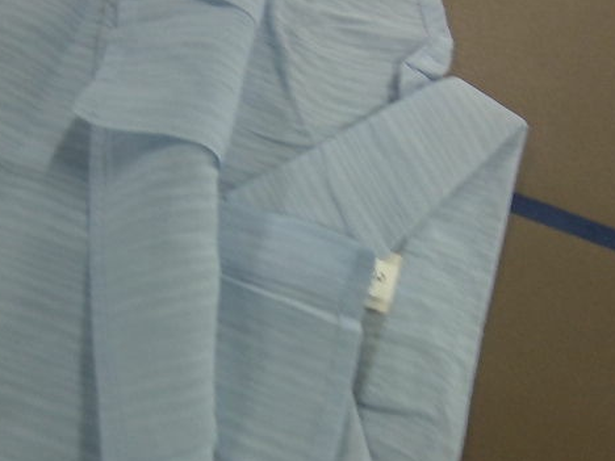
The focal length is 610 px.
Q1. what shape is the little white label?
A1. it's roughly a small rectangle.

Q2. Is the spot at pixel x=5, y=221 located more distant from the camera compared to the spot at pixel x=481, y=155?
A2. nope

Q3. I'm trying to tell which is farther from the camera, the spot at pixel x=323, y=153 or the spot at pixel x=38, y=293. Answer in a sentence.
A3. Looking at the spot at pixel x=323, y=153 and the spot at pixel x=38, y=293, the one further back is the spot at pixel x=323, y=153.

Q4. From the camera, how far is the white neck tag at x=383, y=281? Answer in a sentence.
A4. From the lens, the white neck tag at x=383, y=281 is about 24.7 cm away.

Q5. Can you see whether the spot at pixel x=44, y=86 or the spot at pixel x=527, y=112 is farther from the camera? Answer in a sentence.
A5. Between the spot at pixel x=44, y=86 and the spot at pixel x=527, y=112, the object deeper in the scene is the spot at pixel x=527, y=112.

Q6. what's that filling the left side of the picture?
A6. it's a light blue piece of fabric, probably a garment.

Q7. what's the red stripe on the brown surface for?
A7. no red stripe, it's dark blue

